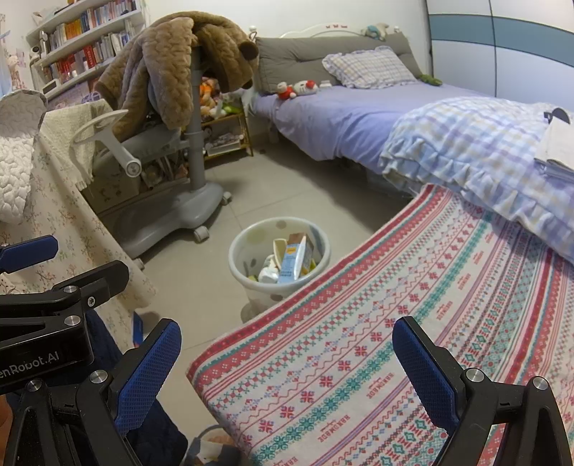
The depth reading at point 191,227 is 1.067 m.
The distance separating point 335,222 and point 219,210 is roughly 0.613 m.
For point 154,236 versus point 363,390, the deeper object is point 154,236.
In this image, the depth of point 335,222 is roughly 0.991 m.
